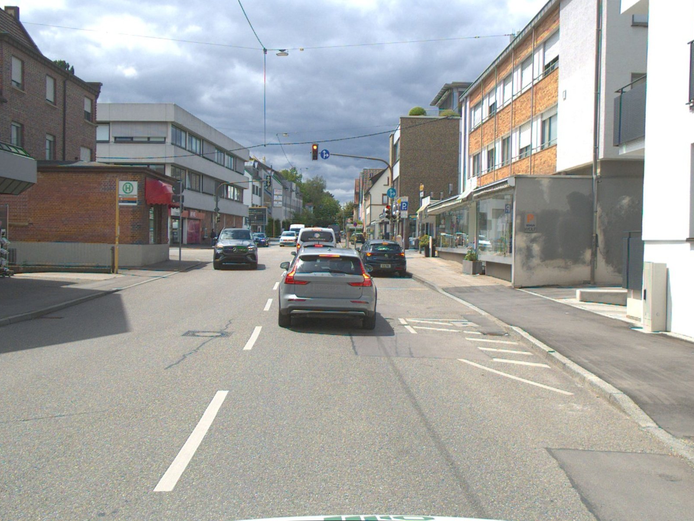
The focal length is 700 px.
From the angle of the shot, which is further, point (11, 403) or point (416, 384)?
point (416, 384)

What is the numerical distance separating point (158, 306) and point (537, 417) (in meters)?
12.0

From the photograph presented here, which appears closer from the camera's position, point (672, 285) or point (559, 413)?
point (559, 413)

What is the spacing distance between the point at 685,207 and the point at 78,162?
99.2 feet

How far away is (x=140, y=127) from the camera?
64218mm

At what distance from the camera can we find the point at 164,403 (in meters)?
6.75

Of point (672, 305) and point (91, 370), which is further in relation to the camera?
point (672, 305)

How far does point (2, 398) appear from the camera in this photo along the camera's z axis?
7.01 m

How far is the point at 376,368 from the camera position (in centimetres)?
894

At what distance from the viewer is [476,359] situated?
10.1 m

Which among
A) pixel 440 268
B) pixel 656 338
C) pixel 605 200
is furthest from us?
pixel 440 268

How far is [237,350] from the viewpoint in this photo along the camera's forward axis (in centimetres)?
1009

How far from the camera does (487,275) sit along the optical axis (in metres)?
27.0

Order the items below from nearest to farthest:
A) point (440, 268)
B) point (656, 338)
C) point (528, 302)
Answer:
point (656, 338) < point (528, 302) < point (440, 268)

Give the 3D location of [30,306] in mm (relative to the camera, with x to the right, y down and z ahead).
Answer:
(-7225, 995, 15942)

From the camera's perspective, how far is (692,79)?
1209cm

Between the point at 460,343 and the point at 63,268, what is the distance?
20.3 m

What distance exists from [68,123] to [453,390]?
36847 millimetres

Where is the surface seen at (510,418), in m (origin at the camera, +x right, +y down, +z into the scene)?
(1.54, 1.41, 6.60)

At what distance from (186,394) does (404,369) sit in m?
2.97

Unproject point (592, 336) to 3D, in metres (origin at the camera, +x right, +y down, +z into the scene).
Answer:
(4.18, 1.23, 11.97)

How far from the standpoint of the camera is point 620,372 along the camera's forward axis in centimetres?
858

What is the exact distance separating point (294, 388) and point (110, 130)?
6196 centimetres
